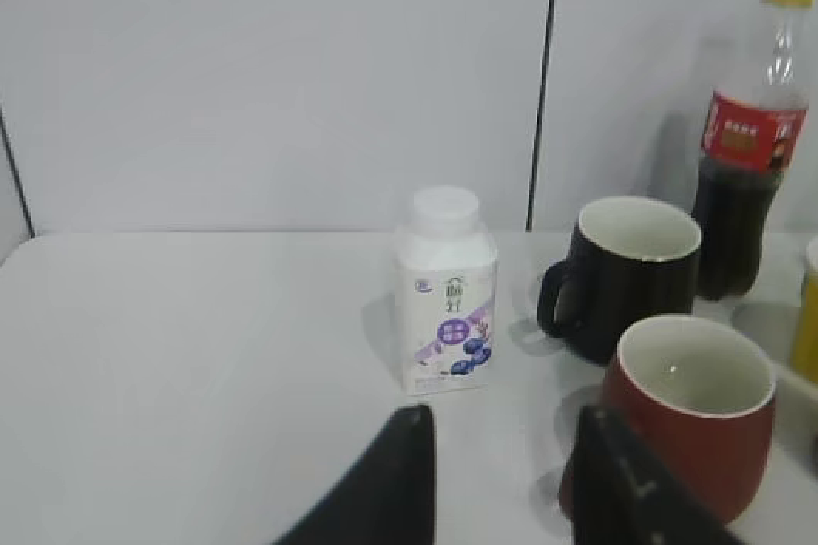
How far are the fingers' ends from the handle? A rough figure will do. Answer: 35 cm
